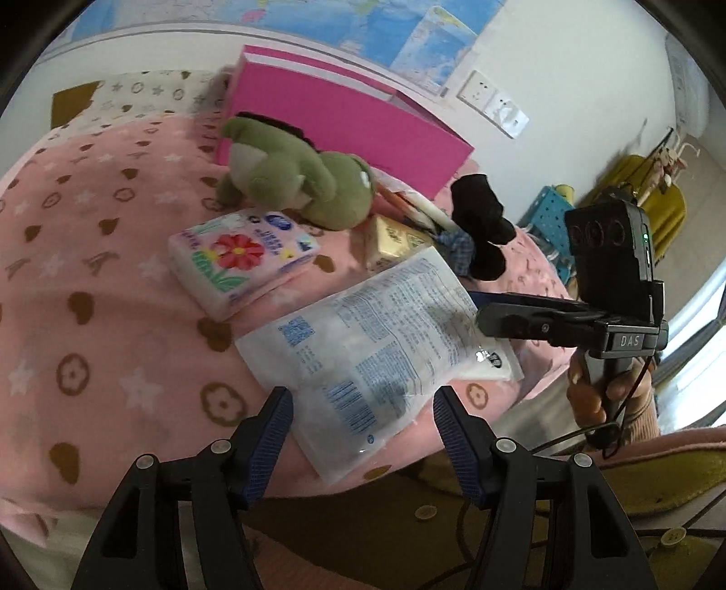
Operator: If you measured from the camera, would pixel (x=540, y=129) or pixel (x=281, y=469) be closer?
Robot: pixel (x=281, y=469)
Operator: Under 12 cm from the camera, pixel (x=496, y=248)?
Robot: nope
Operator: Please identify which of pixel (x=347, y=333) and pixel (x=186, y=123) is nearest the camera.
Robot: pixel (x=347, y=333)
Operator: Between pixel (x=251, y=287) and pixel (x=415, y=486), what's closest to the camera?
Robot: pixel (x=251, y=287)
